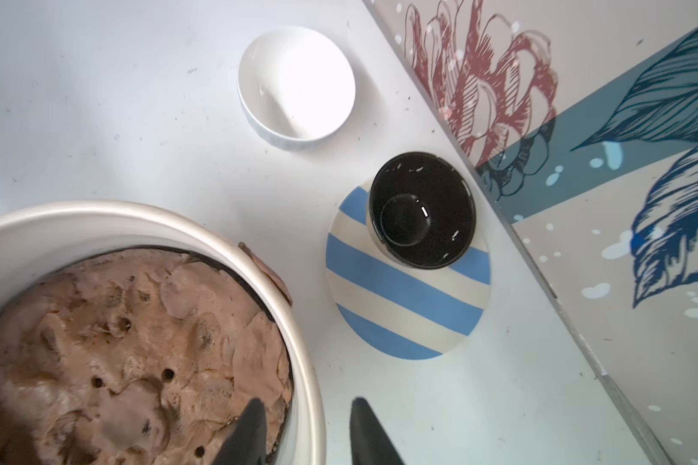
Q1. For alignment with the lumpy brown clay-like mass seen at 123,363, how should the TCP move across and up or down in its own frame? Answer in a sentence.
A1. The in-plane displacement from the gripper axis to the lumpy brown clay-like mass seen at 123,363 amounts to 11.0cm to the left and 4.6cm down.

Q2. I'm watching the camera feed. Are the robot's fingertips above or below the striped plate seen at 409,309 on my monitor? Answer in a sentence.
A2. In the picture, the robot's fingertips are below the striped plate seen at 409,309.

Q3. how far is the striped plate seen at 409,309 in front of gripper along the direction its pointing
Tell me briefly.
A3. 20.3cm forward.

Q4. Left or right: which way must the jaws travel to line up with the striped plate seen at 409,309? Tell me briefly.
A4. Hmm, right.

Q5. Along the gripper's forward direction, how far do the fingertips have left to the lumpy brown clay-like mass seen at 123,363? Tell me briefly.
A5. 6.2cm from the fingertips.

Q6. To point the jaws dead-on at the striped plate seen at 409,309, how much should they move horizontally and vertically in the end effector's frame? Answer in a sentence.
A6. Aligning the claw with the striped plate seen at 409,309 in the gripper's own frame takes 11.4cm to the right and 11.6cm down.

